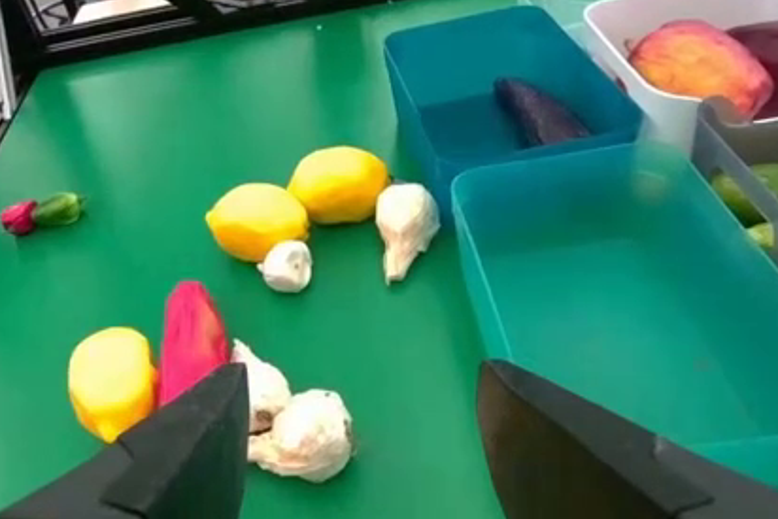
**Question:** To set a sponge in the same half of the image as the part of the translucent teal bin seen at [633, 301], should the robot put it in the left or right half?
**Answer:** right

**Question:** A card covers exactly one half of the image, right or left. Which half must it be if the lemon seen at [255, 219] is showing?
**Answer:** right

